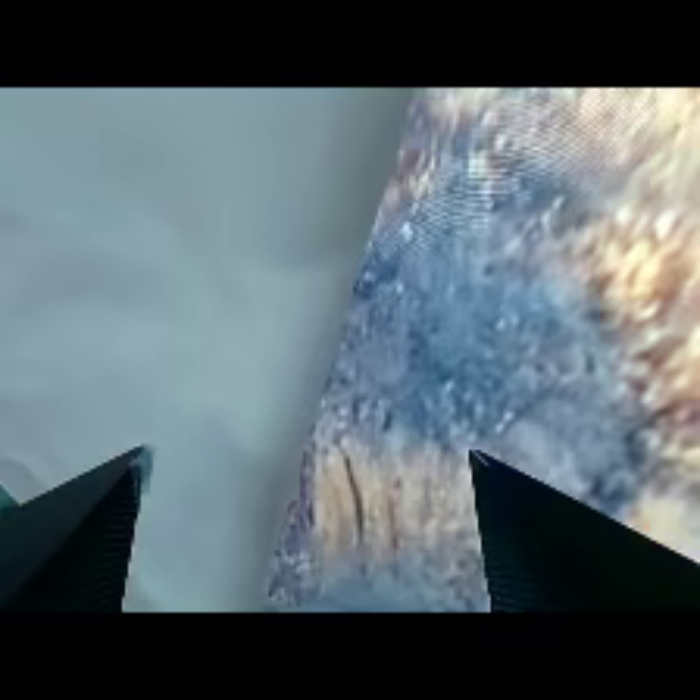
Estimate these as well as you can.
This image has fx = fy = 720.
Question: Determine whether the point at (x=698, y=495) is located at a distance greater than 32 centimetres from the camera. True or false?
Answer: false

